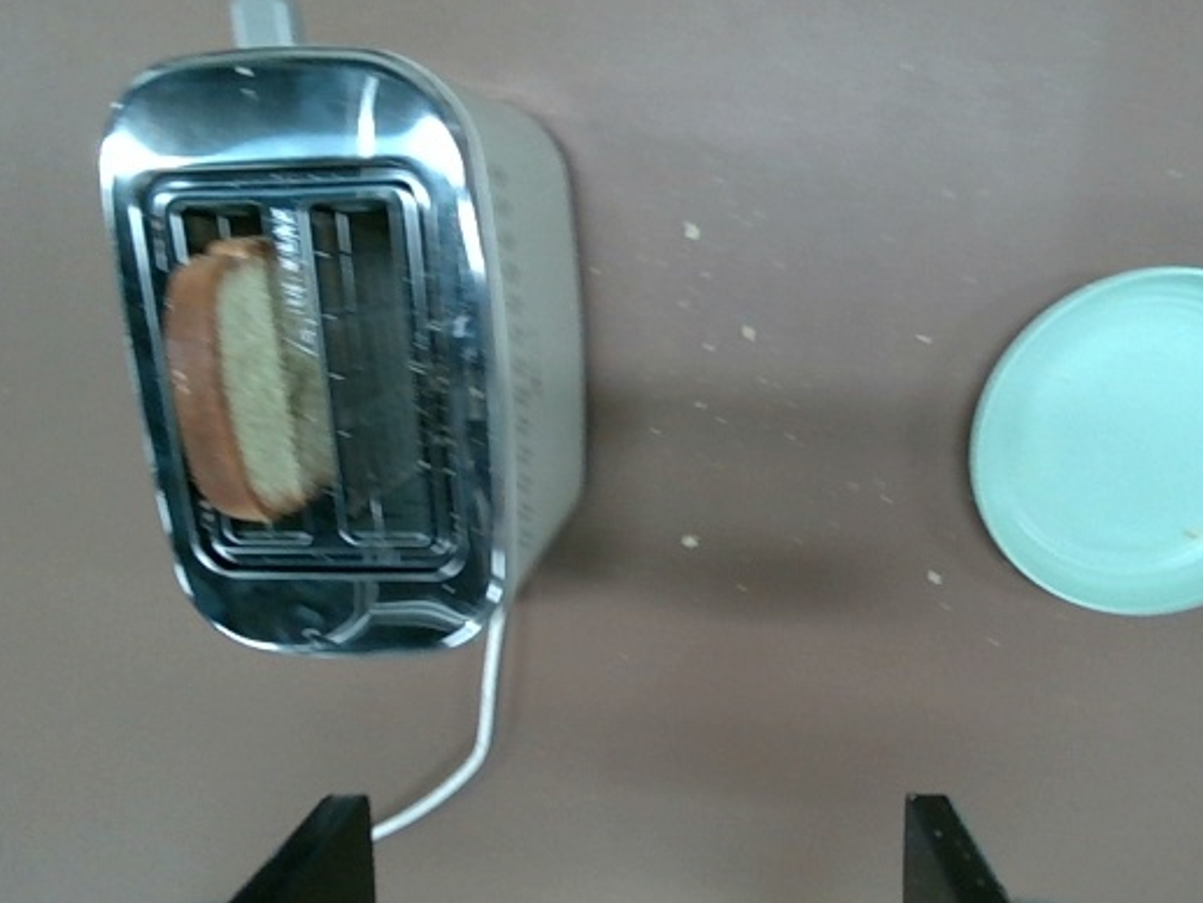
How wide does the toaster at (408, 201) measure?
20.8 cm

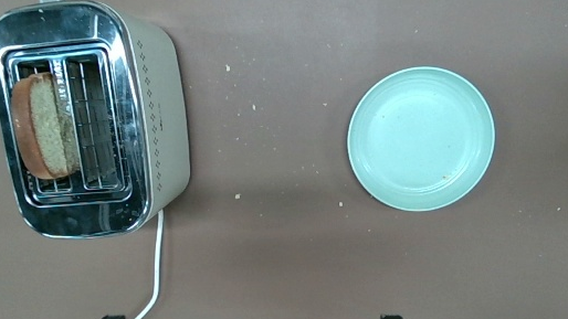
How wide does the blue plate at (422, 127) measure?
19.8 cm

